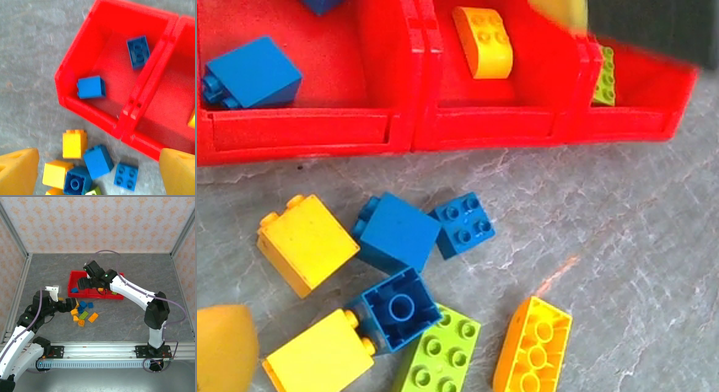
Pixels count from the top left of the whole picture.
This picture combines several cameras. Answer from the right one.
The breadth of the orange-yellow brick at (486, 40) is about 3.5 cm.
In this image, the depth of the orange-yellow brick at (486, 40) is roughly 36.9 cm.
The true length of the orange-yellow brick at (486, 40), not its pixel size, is 5.9 cm.
